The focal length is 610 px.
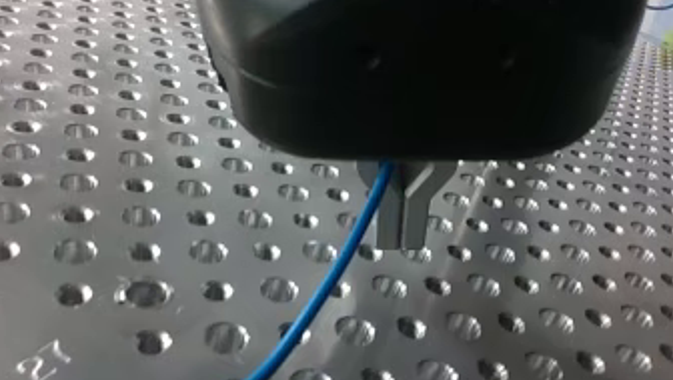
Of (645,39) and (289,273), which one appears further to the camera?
(645,39)

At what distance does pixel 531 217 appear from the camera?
0.663 feet

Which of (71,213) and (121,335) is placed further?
(71,213)

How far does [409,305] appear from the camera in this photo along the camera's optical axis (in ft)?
0.478

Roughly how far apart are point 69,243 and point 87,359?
0.035 metres

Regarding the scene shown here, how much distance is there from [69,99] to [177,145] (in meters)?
0.037

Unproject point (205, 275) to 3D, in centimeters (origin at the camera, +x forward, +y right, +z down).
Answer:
(13.8, -3.0, 1.9)

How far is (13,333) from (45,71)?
0.126 meters

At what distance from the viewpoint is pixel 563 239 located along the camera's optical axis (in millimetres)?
194

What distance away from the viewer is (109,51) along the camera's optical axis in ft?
0.774

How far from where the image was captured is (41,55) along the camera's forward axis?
22.1cm

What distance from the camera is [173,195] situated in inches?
6.38

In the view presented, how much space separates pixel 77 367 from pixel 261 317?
3.7cm

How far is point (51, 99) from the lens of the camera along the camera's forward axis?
19.1 cm

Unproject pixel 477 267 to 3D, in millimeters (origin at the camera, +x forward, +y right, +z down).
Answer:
(167, 39, 21)

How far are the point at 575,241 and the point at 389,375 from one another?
0.325ft

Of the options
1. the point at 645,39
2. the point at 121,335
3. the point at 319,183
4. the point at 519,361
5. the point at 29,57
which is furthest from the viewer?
the point at 645,39

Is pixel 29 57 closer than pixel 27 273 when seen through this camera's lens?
No

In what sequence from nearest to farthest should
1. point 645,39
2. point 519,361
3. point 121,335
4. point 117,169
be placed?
point 121,335 < point 519,361 < point 117,169 < point 645,39

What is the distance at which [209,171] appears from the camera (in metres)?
0.177

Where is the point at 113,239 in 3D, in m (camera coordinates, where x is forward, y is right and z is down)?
(0.141, -0.051, 0.011)

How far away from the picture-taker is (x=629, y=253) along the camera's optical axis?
19.7 centimetres

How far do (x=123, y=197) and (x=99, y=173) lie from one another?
0.040 ft
